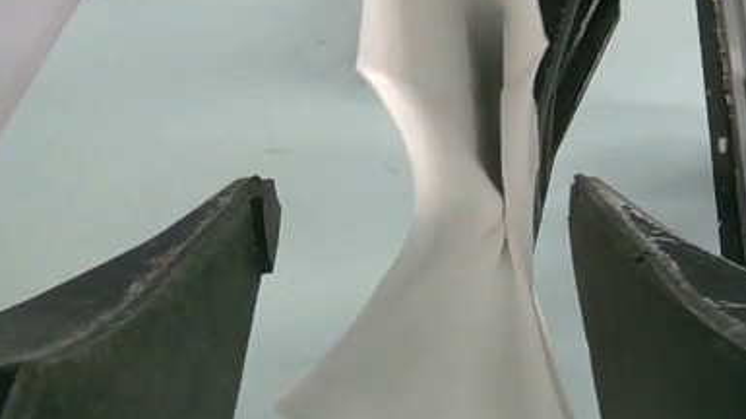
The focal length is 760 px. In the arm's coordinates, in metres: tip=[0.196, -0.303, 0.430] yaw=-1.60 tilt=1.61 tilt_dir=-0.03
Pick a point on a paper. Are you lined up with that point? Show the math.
Paper: at (438, 400)
Where the gripper would land if it went straight down: (415, 194)
Offset right in the image ≈ -0.001 m
Offset up in the image ≈ -0.028 m
Image right, in the arm's axes = (cos(yaw), sin(yaw)) = (cos(-1.60), sin(-1.60)) = (-0.029, -1.000)
Image up, in the arm's axes = (-sin(yaw), cos(yaw)) = (1.000, -0.029)
Move = offset right * image right + offset up * image up = -0.001 * (-0.029, -1.000) + (-0.028) * (1.000, -0.029) = (-0.028, 0.002) m
Goal = tip + move = (0.196, -0.303) + (-0.028, 0.002) = (0.168, -0.301) m
Distance to move = sqrt((-0.028)^2 + 0.002^2) = 0.028 m
Lined up (within 0.02 m)? 0.028 >= 0.02, so no
